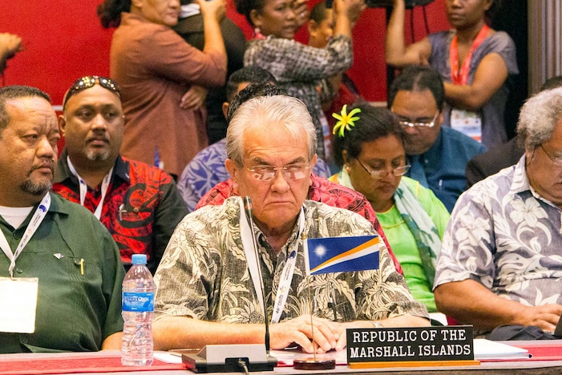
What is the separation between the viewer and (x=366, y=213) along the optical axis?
5.95 m

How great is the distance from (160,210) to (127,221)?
15 centimetres

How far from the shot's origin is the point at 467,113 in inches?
372

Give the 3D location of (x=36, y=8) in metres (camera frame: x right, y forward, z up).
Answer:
(-1.50, 10.45, 1.10)

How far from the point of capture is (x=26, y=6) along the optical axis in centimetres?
1040

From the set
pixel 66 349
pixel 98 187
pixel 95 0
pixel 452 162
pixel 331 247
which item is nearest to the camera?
pixel 331 247

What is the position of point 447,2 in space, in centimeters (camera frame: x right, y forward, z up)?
(96, 980, 107)

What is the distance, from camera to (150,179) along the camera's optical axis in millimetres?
7209

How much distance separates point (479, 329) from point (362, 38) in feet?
18.6

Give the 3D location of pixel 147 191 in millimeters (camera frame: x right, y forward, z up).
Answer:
(-556, 7134, -18)

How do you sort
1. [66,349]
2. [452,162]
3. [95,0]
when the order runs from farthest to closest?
[95,0] → [452,162] → [66,349]

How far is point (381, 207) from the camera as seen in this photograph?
749cm

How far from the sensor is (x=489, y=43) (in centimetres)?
962

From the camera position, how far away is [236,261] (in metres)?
4.68

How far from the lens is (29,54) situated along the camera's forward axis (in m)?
10.4

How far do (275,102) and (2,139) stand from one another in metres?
1.18

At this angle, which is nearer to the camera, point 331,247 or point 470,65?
point 331,247

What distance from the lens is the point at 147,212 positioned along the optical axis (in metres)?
7.07

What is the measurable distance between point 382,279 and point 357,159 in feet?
8.70

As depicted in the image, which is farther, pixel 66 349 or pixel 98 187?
pixel 98 187

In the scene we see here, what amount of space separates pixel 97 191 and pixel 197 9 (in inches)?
93.4

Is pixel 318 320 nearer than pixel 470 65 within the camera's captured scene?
Yes

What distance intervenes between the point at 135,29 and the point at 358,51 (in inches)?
114
